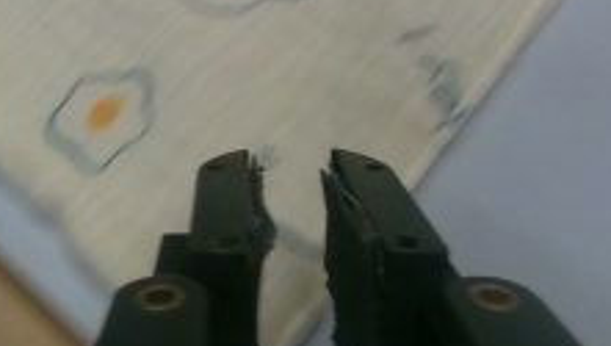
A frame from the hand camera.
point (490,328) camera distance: 2.6in
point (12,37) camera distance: 6.7in
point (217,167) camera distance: 4.0in
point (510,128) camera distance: 6.0in
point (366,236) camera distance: 3.2in
